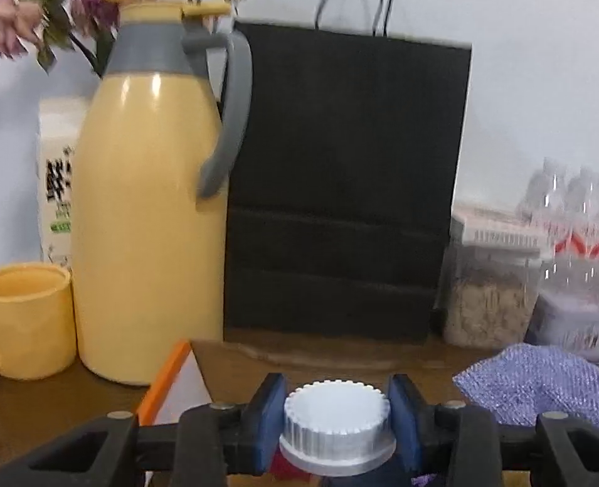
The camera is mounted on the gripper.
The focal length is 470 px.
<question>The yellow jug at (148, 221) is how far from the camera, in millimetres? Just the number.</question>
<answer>342</answer>
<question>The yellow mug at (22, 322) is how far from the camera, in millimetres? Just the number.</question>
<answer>336</answer>
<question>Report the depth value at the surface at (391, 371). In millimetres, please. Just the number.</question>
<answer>310</answer>
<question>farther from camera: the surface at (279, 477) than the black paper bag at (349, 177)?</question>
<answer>No</answer>
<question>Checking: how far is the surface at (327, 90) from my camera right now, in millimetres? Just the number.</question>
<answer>463</answer>
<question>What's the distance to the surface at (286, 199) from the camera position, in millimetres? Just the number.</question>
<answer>488</answer>
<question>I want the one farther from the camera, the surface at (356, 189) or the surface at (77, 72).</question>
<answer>surface at (77, 72)</answer>
